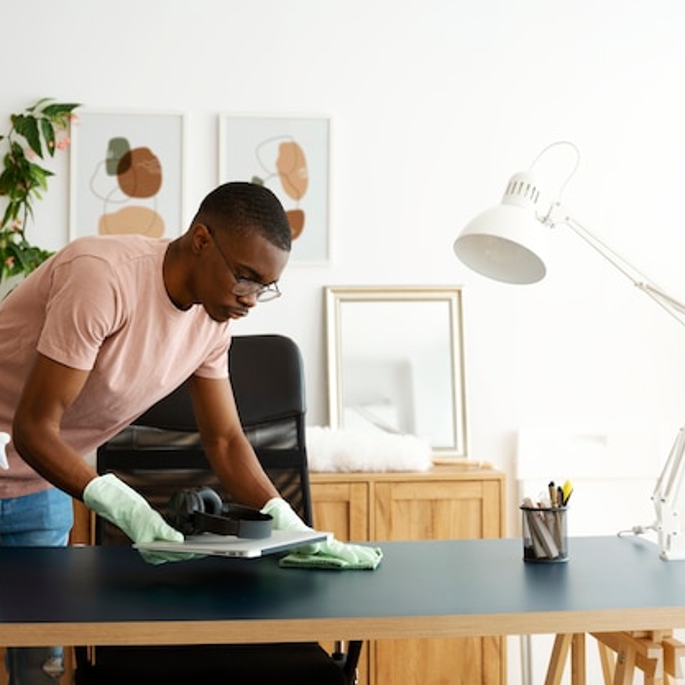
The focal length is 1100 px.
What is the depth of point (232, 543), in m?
1.735
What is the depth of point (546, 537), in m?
1.949
